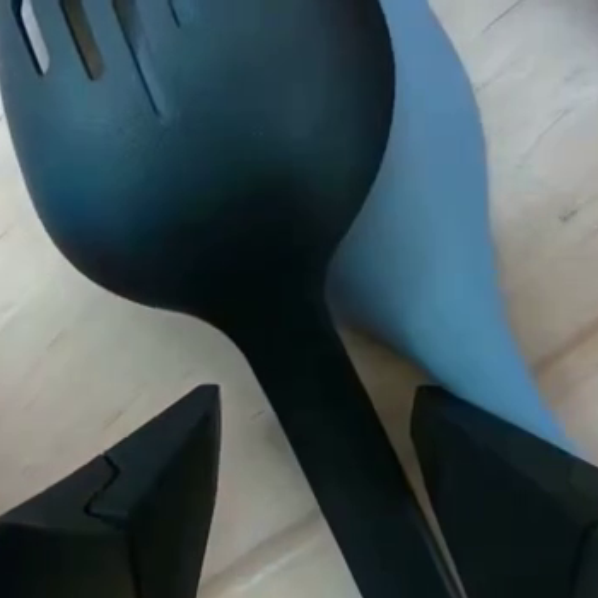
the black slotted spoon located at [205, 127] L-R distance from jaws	20 mm to the left
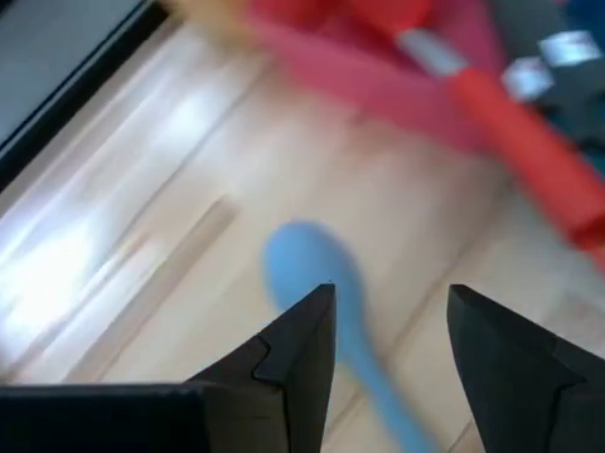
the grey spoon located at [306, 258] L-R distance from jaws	41 mm to the left
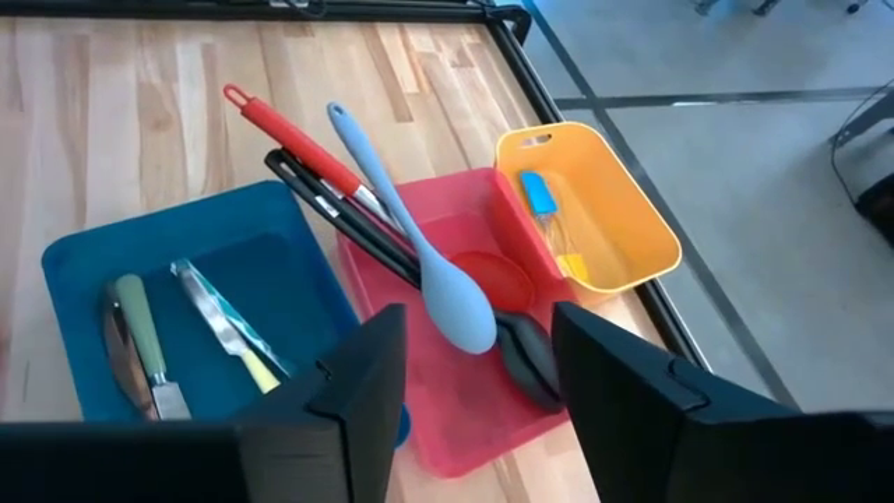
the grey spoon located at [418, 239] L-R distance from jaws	35 mm to the left
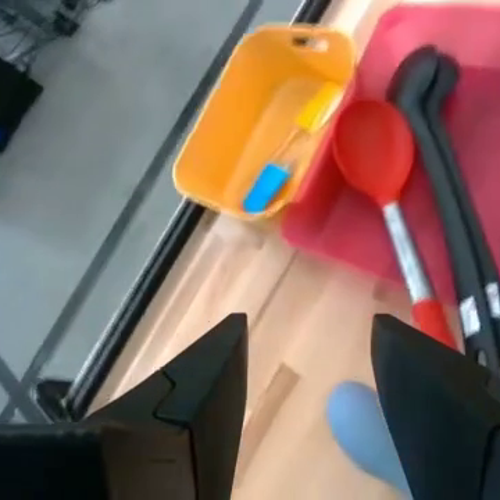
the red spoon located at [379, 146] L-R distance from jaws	91 mm to the right
